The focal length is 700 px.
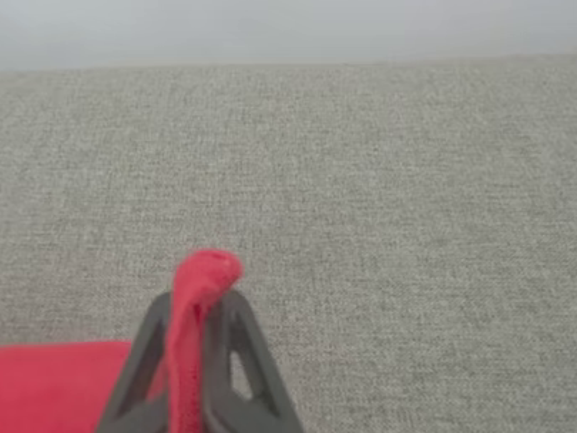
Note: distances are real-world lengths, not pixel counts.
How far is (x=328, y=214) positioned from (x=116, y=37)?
0.265m

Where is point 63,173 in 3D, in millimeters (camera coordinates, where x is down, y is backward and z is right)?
(-15, -233, -77)

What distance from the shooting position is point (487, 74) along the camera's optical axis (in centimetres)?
29.6

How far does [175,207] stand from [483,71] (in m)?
0.151

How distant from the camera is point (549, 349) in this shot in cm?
17.6

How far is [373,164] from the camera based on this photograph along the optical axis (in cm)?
23.6

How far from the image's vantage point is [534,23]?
16.99 inches

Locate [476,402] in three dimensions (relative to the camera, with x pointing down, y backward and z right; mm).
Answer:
(44, -163, 44)

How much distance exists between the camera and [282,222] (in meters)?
0.212

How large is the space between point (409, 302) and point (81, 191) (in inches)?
4.34

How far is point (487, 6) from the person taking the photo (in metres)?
0.425

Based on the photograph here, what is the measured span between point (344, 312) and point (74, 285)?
75mm

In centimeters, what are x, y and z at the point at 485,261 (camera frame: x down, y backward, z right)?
(1.3, -20.0, 5.5)

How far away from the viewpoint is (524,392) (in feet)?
0.544

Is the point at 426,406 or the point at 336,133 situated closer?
the point at 426,406

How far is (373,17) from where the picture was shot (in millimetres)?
426

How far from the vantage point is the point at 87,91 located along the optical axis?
28.9 centimetres

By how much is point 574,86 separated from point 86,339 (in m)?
0.212

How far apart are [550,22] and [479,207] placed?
0.257m
